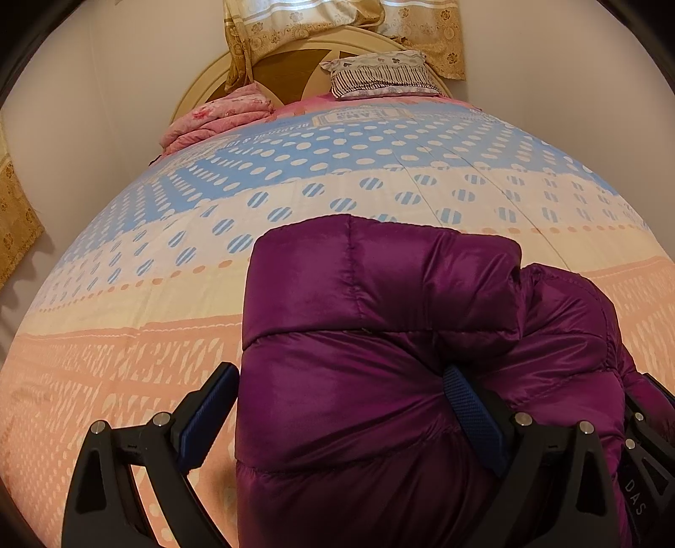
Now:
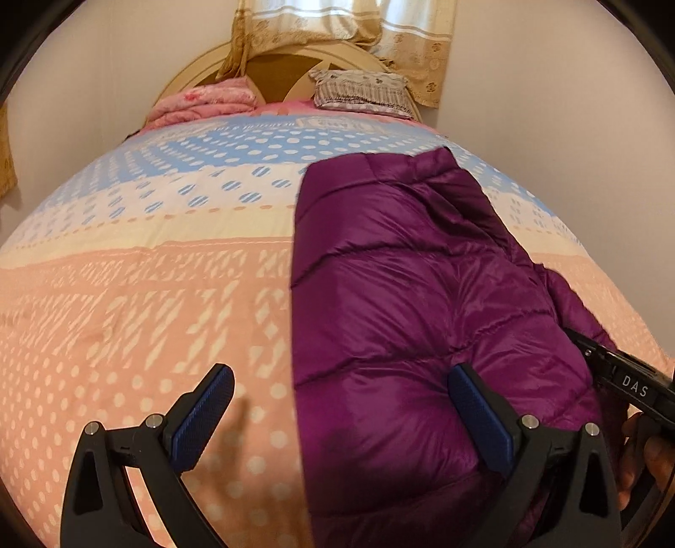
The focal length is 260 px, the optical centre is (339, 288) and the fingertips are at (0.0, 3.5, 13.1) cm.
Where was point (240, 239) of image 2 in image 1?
[218, 319]
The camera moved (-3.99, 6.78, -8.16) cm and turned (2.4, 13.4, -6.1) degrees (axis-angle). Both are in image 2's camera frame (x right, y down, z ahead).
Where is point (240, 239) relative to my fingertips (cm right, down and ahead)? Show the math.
Match in image 1: (218, 319)
Lens distortion: small
Without the rotation = (218, 319) rotated by (-2.4, -13.4, 6.1) degrees = (128, 317)
Parallax in x = 128 − 240 = -112 px
Pixels from centre = 128 − 339 = -211 px
Depth = (focal length × move right − pixels from centre × move ahead) / parallax = (260 × (-3.99) − (-211) × (-8.16)) / (-112) = (-1037.4 − 1721.76) / (-112) = -2759.16 / (-112) = 24.6 cm
Right of the camera ≈ -10.0 cm
Down from the camera ≈ -5.0 cm
Offset = (right, down, depth) − fingertips = (-10.0, -5.0, 24.6) − (0.0, 3.5, 13.1) = (-10.0, -8.5, 11.5) cm
Is that point where the fingertips would close? no
